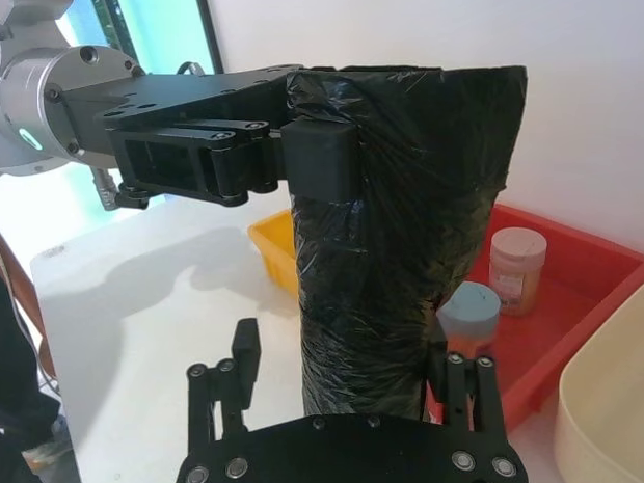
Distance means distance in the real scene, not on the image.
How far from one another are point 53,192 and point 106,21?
789mm

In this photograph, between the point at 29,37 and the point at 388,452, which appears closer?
the point at 388,452

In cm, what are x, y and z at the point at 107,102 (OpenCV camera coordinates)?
(-8.2, -5.3, 15.5)

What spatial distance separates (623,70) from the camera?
1.151 ft

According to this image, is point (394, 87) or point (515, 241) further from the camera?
point (515, 241)

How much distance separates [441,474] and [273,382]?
328mm

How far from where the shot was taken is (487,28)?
0.425 metres

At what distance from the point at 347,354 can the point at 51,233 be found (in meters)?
2.073

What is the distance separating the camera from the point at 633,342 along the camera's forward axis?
0.360 metres

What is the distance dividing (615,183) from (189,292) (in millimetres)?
503

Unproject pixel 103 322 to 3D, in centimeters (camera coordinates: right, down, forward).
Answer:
(-28.1, 10.4, 52.2)

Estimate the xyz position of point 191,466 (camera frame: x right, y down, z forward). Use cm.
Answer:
(-3.3, 5.6, 10.1)

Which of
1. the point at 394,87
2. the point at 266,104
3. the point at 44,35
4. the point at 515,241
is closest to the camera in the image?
the point at 394,87

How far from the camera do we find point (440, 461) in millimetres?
101

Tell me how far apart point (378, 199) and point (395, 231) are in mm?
10

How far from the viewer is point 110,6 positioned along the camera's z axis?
1.413m

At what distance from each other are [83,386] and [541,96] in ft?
1.886

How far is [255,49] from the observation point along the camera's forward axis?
0.788m

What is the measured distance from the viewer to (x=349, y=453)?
0.342ft

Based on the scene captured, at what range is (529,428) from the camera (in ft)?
1.067

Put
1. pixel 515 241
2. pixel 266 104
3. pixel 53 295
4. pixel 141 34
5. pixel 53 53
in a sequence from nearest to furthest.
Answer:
1. pixel 266 104
2. pixel 53 53
3. pixel 515 241
4. pixel 53 295
5. pixel 141 34

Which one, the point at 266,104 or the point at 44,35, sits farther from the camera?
the point at 44,35

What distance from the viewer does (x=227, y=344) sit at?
457 millimetres
